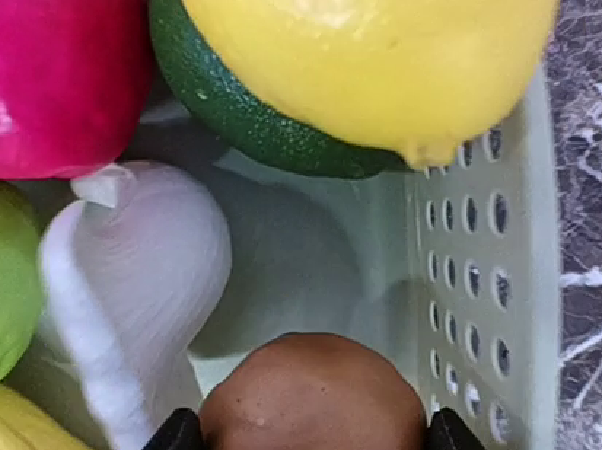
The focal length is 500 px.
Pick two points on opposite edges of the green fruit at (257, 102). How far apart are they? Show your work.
Actual span ≈ 6.5 cm
Opposite edges: (150, 10), (345, 178)
Span in pixels = √((345 - 150)² + (178 - 10)²) = 257 px
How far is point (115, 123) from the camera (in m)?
0.120
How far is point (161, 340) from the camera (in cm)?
10.1
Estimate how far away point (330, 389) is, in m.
0.084
